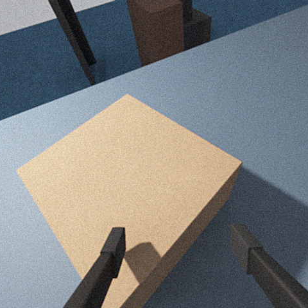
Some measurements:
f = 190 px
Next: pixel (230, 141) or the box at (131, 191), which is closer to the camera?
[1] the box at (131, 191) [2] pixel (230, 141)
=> [1]
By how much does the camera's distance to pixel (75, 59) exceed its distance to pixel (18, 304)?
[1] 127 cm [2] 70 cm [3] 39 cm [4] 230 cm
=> [4]
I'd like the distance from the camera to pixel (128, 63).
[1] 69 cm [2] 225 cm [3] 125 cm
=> [2]
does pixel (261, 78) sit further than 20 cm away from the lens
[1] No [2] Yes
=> [2]
